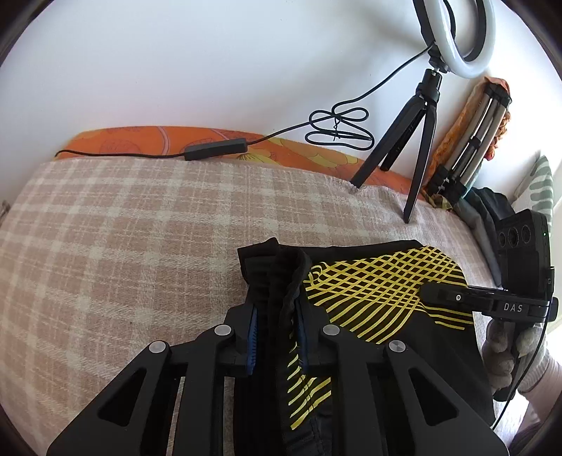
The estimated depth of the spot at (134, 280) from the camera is 0.112 meters.
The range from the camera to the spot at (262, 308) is 0.101 meters.
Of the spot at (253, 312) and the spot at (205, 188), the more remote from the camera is the spot at (205, 188).
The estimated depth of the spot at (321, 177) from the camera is 0.232 meters.
